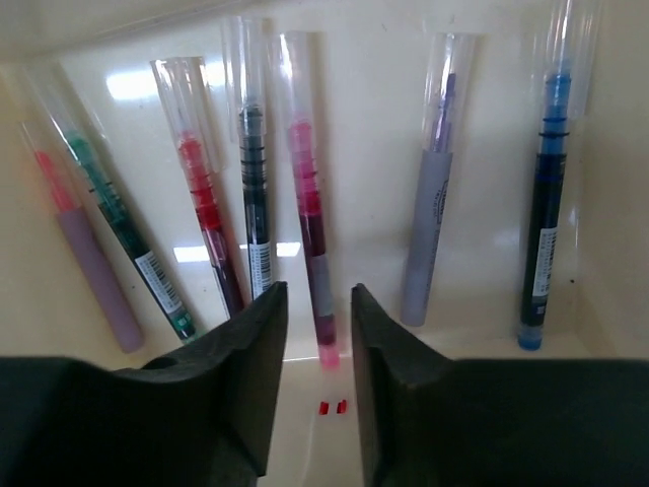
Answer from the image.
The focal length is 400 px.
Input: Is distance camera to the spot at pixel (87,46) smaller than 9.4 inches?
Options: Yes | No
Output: Yes
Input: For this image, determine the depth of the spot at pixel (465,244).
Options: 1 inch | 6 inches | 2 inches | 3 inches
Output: 6 inches
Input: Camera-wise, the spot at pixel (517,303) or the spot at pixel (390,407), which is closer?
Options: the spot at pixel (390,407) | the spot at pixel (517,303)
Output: the spot at pixel (390,407)
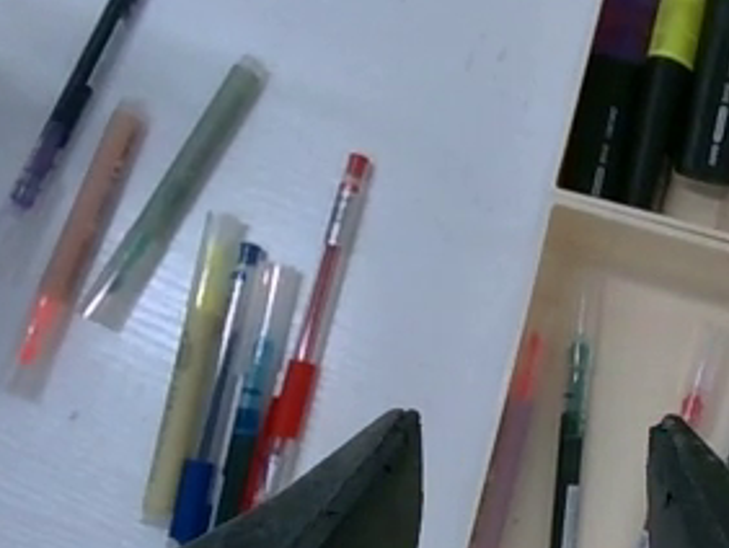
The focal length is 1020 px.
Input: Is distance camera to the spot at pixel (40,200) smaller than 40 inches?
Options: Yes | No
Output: Yes
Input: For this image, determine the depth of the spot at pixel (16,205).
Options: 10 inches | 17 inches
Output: 17 inches
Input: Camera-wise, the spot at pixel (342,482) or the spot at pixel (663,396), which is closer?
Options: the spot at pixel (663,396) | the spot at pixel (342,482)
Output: the spot at pixel (342,482)
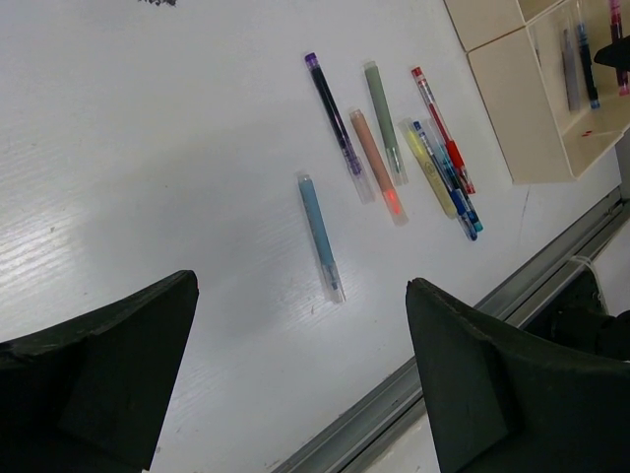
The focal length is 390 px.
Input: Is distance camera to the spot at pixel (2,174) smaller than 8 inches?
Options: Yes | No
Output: No
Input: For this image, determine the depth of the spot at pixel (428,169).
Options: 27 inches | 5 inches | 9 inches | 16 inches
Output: 16 inches
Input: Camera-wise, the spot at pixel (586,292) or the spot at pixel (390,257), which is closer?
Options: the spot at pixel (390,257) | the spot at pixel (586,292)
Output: the spot at pixel (390,257)
